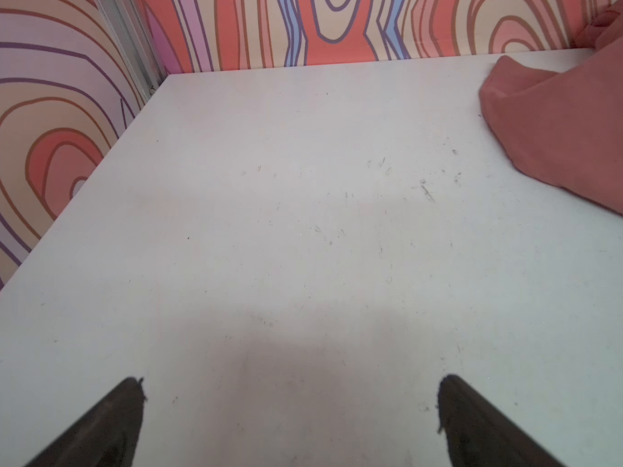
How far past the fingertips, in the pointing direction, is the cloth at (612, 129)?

0.139 m

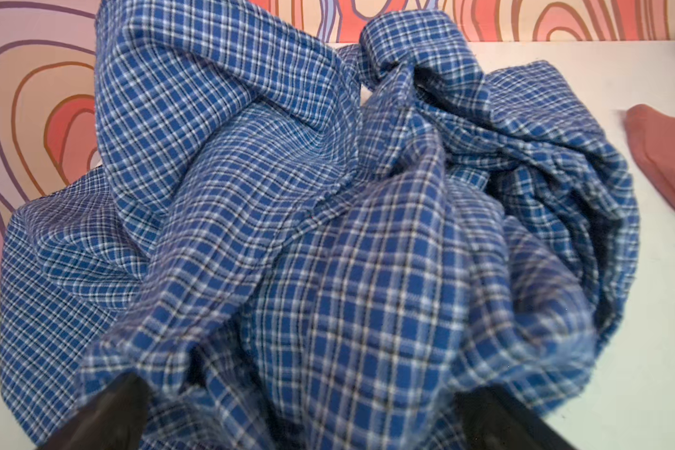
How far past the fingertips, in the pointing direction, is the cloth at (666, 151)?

0.146 m

